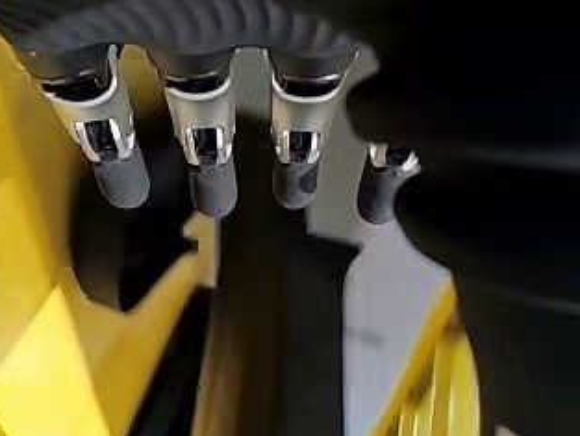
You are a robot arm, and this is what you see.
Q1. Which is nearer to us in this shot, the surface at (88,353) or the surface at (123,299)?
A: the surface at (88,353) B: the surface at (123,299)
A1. B

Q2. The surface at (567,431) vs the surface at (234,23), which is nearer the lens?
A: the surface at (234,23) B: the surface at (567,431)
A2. B

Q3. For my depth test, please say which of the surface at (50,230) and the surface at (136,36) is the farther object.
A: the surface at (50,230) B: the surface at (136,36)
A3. A

